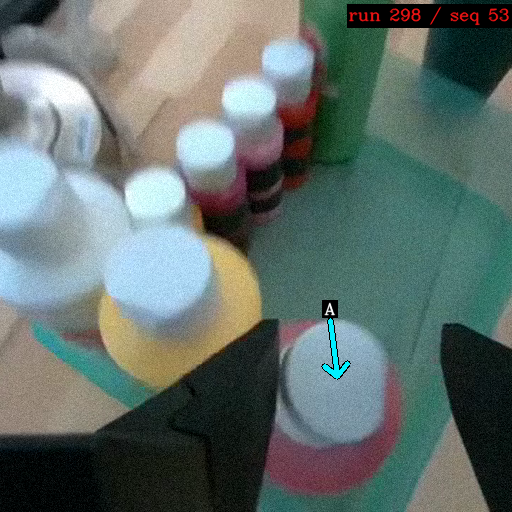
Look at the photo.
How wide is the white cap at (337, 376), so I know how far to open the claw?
2.4 cm.
